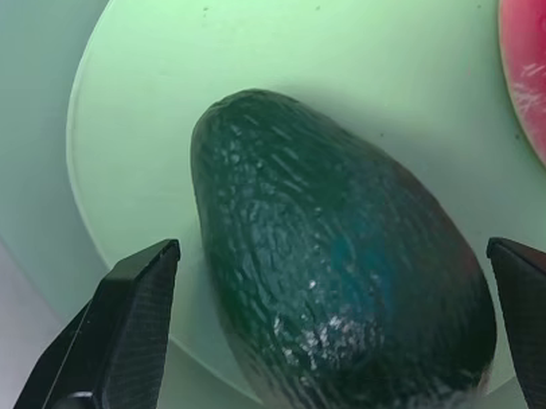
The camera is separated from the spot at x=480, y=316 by 105 millimetres.
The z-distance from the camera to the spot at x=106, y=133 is 149 millimetres.
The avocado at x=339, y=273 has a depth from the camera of 98 millimetres.
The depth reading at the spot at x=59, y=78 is 149 millimetres.
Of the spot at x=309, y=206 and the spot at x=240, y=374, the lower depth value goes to the spot at x=309, y=206.
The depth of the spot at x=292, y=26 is 161 millimetres.
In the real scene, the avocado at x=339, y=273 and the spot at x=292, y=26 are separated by 92 millimetres, point to point.
